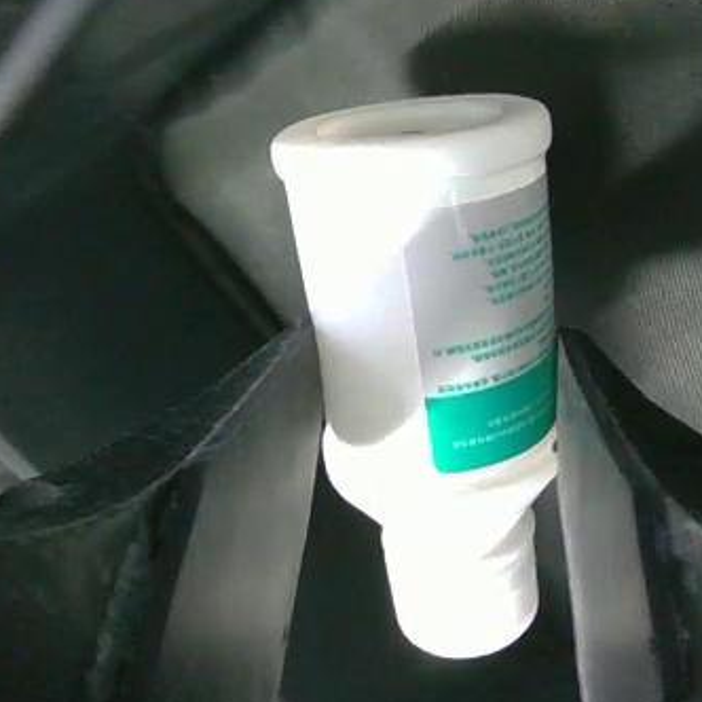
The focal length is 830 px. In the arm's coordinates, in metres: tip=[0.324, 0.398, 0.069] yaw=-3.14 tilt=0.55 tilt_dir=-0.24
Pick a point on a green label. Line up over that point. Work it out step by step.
Green label: at (495, 415)
Going straight down, the gripper lands at: (439, 340)
Offset right in the picture ≈ 0.018 m
Offset up in the picture ≈ 0.003 m
Picture right, in the arm's axes = (cos(yaw), sin(yaw)) = (cos(-3.14), sin(-3.14)) = (-1.000, -0.002)
Picture up, in the arm's axes = (-sin(yaw), cos(yaw)) = (0.002, -1.000)
Move = offset right * picture right + offset up * picture up = 0.018 * (-1.000, -0.002) + 0.003 * (0.002, -1.000) = (-0.018, -0.003) m
New position = tip + move = (0.324, 0.398) + (-0.018, -0.003) = (0.306, 0.395) m
Length of the move = sqrt((-0.018)^2 + (-0.003)^2) = 0.018 m
Lined up already (within 0.02 m)? 0.018 < 0.02, so yes
